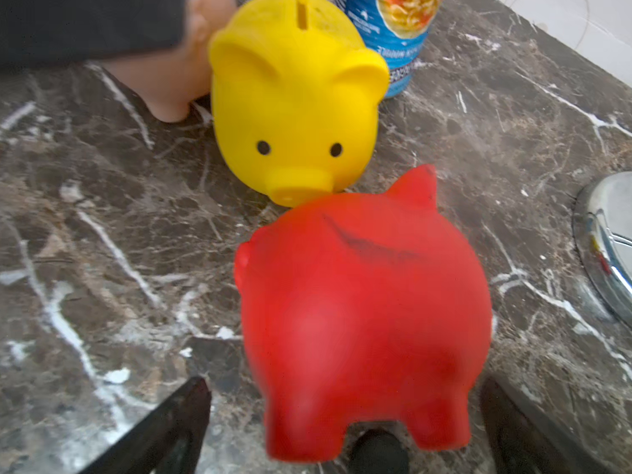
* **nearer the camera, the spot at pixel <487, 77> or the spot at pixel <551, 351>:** The spot at pixel <551, 351>
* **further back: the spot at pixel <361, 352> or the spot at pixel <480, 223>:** The spot at pixel <480, 223>
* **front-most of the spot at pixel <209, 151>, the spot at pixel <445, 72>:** The spot at pixel <209, 151>
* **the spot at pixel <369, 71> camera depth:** 127 mm
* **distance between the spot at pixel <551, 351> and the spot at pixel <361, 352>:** 190 mm
